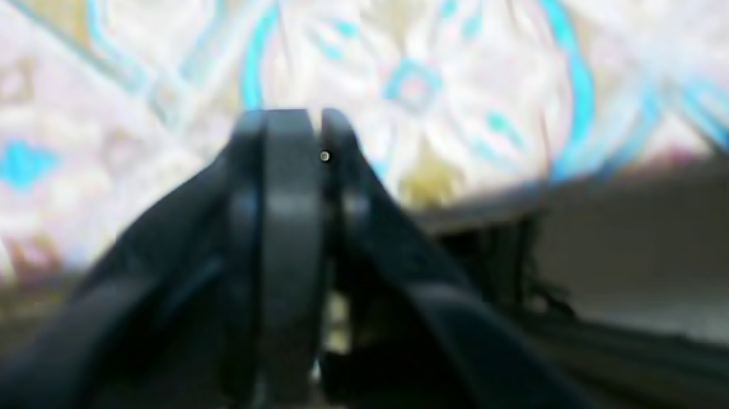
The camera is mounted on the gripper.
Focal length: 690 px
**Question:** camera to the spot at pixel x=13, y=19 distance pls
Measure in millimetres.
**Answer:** 173 millimeters

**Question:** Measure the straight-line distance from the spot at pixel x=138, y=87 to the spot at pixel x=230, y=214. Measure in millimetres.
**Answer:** 96 millimeters

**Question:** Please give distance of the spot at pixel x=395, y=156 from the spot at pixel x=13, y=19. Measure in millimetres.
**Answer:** 107 millimeters

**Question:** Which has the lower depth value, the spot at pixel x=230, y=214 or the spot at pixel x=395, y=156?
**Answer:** the spot at pixel x=230, y=214

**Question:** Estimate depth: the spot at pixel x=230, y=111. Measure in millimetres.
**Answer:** 172 millimeters

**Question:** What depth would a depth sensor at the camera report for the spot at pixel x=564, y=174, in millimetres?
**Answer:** 177 millimeters

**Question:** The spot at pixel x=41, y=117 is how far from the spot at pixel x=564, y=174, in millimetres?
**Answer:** 133 millimeters

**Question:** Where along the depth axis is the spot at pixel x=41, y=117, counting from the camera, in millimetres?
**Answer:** 170 millimeters

